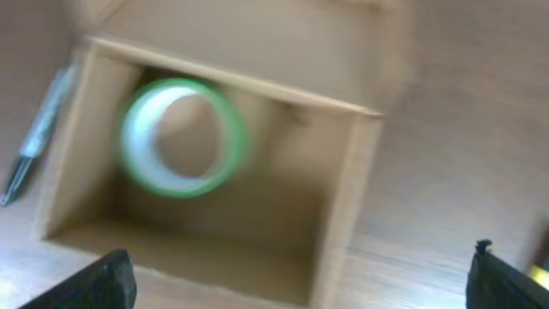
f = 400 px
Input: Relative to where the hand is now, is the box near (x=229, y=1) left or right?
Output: I'd say left.
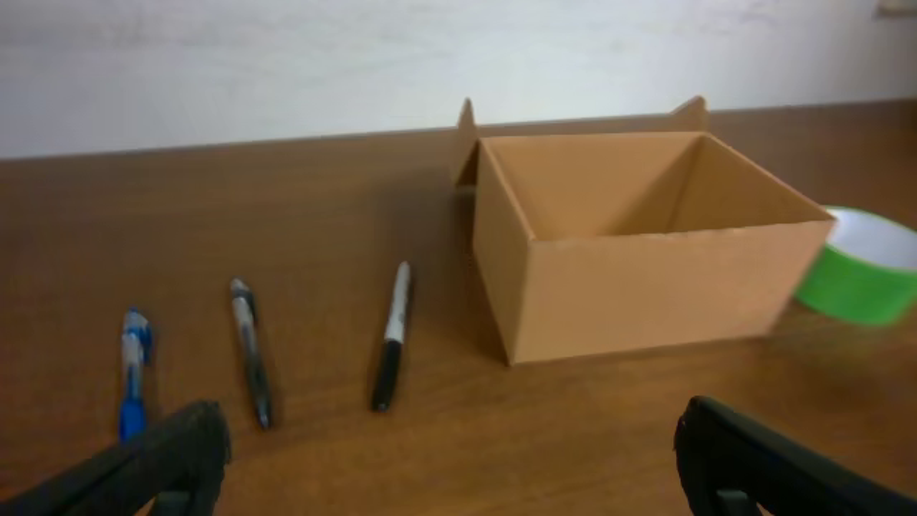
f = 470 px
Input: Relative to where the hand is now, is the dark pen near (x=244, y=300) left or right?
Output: I'd say left.
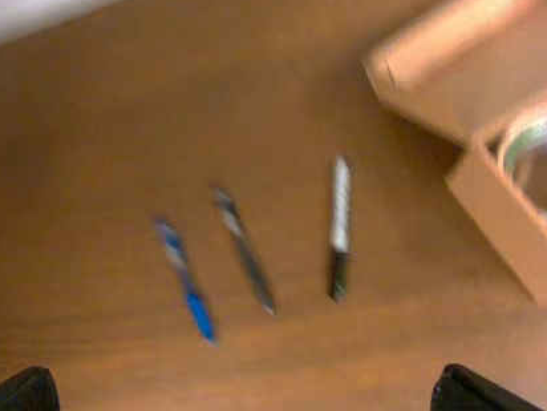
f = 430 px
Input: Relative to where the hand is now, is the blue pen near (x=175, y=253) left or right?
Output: I'd say left.
